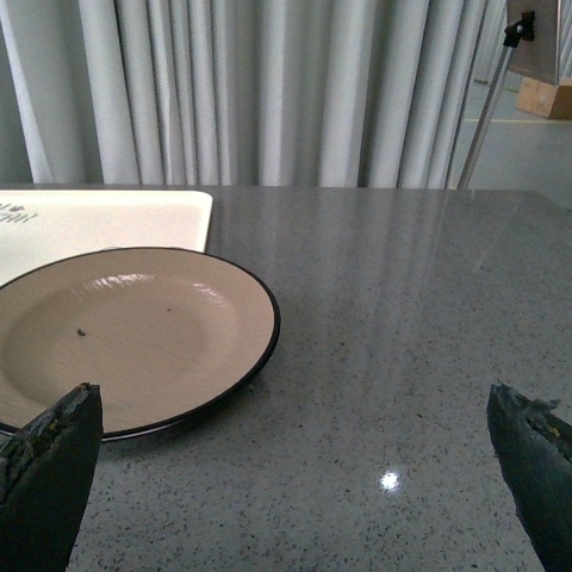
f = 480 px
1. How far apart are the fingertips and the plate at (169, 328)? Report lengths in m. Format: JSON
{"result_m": 0.278}
